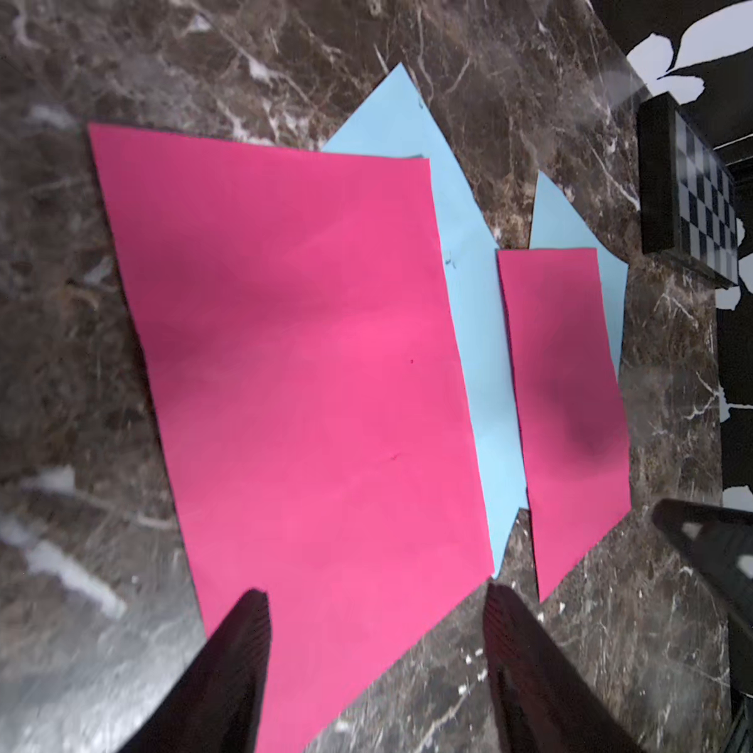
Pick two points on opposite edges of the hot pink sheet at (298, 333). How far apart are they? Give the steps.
Real span: about 20.7 cm
Opposite edges: (258, 147), (374, 678)
Span in the image = sqrt((374 - 258)^2 + (678 - 147)^2) = 544 px
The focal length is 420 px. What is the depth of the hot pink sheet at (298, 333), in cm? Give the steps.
Depth = focal length * real span / span in the image = 420 * 20.7 / 544 = 16.0 cm
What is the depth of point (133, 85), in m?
0.131
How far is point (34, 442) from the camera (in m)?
0.112
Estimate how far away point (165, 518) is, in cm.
13.1
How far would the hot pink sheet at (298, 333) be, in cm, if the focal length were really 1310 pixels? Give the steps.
Depth = focal length * real span / span in the image = 1310 * 20.7 / 544 = 49.8 cm
